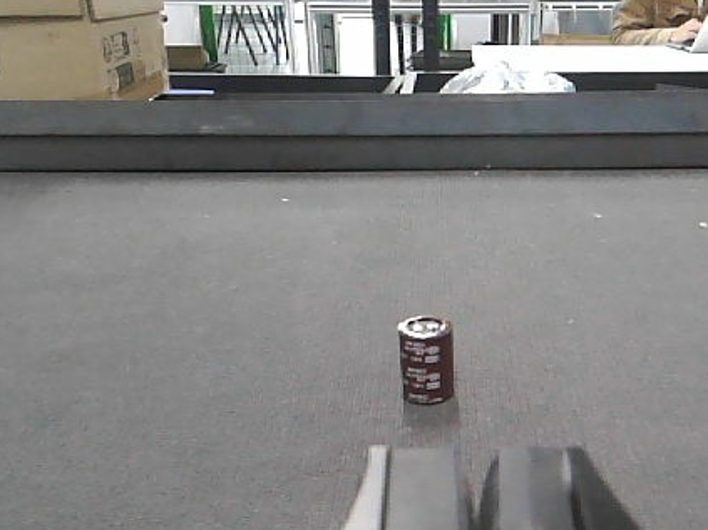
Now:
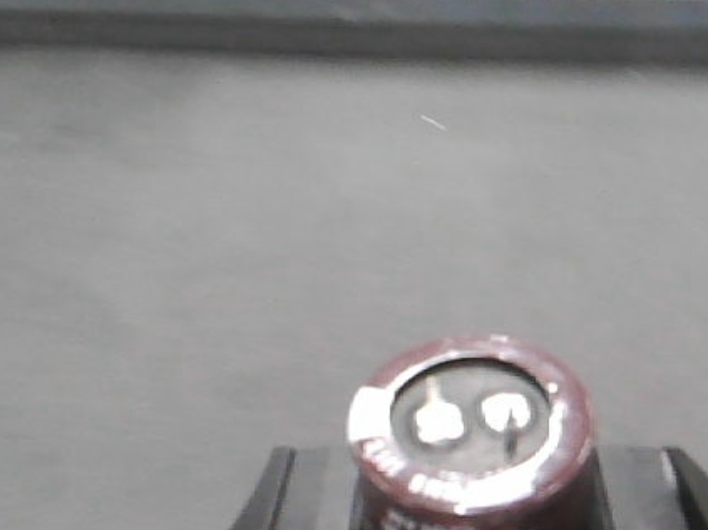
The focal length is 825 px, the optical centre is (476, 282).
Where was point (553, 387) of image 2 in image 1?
moved
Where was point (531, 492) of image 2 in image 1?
moved
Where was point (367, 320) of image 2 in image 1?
[208, 309]
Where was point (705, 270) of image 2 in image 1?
[543, 267]
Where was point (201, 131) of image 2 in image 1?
[50, 213]
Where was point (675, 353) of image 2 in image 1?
[518, 312]
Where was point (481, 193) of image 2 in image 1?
[330, 235]
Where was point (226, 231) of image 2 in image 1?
[65, 266]
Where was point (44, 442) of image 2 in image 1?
out of view
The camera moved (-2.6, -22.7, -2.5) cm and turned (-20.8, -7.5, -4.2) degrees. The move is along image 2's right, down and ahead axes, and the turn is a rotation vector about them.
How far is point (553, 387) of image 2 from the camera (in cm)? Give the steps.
In image 1: it moved, so can't triangulate
Estimated depth ~ 11.1 cm
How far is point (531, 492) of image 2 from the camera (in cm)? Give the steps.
In image 1: it moved, so can't triangulate
Estimated depth ~ 9.8 cm
